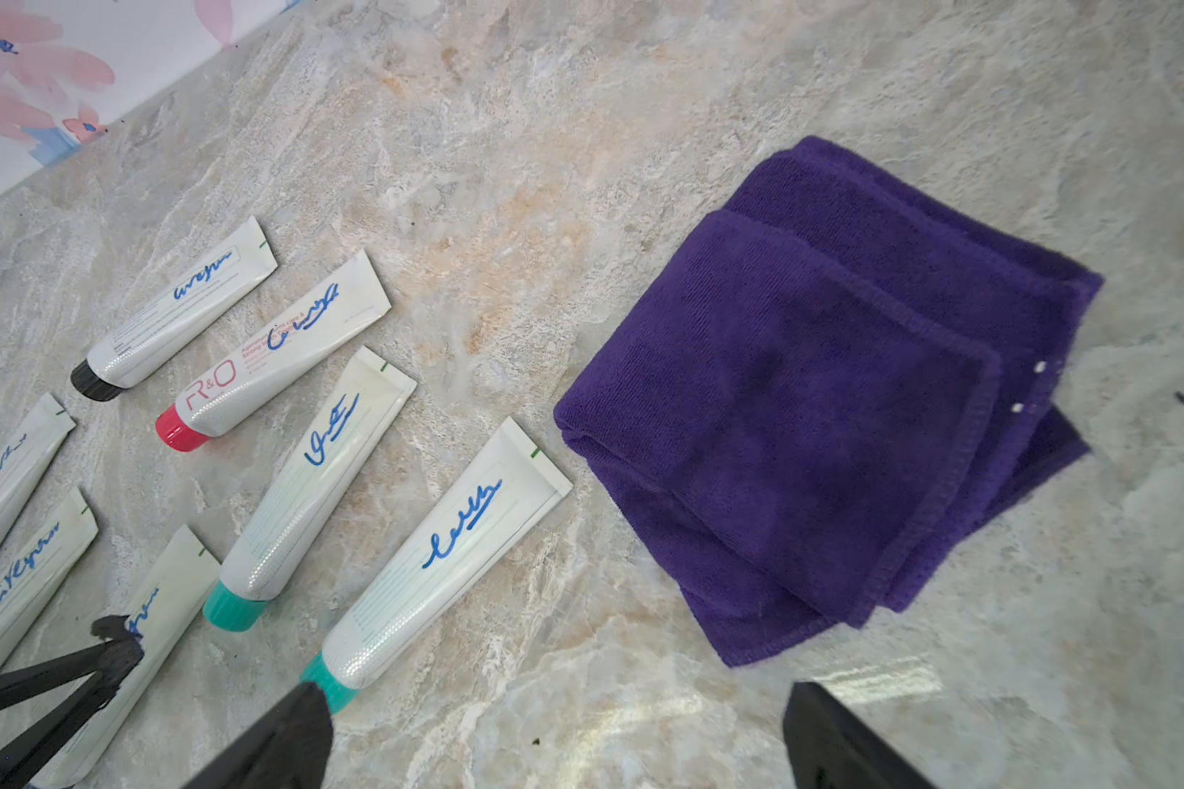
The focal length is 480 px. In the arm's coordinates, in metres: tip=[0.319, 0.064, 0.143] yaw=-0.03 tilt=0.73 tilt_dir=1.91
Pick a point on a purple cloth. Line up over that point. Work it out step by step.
Purple cloth: pixel (803, 433)
Going straight down, the gripper lands at: (661, 614)
Offset right in the picture ~ 0.061 m
Offset up in the picture ~ 0.070 m
Picture right, in the arm's axes = (cos(yaw), sin(yaw)) = (cos(-0.03), sin(-0.03)) = (1.000, -0.030)
Picture up, in the arm's axes = (-sin(yaw), cos(yaw)) = (0.030, 1.000)
Move = offset right * picture right + offset up * picture up = 0.061 * (1.000, -0.030) + 0.070 * (0.030, 1.000) = (0.063, 0.068) m
New position = tip + move = (0.319, 0.064) + (0.063, 0.068) = (0.382, 0.132) m
Distance to move = sqrt(0.063**2 + 0.068**2) = 0.093 m
Lined up before moving (within 0.02 m)? 0.093 >= 0.02, so no
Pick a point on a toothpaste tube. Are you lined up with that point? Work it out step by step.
Toothpaste tube: pixel (347, 300)
Going straight down, the gripper lands at: (661, 614)
Offset right in the picture ~ -0.188 m
Offset up in the picture ~ 0.163 m
Picture right, in the arm's axes = (cos(yaw), sin(yaw)) = (cos(-0.03), sin(-0.03)) = (1.000, -0.030)
Picture up, in the arm's axes = (-sin(yaw), cos(yaw)) = (0.030, 1.000)
Move = offset right * picture right + offset up * picture up = -0.188 * (1.000, -0.030) + 0.163 * (0.030, 1.000) = (-0.183, 0.169) m
New position = tip + move = (0.319, 0.064) + (-0.183, 0.169) = (0.136, 0.233) m
Distance to move = sqrt((-0.183)**2 + 0.169**2) = 0.249 m
Lined up (within 0.02 m)? 0.249 >= 0.02, so no
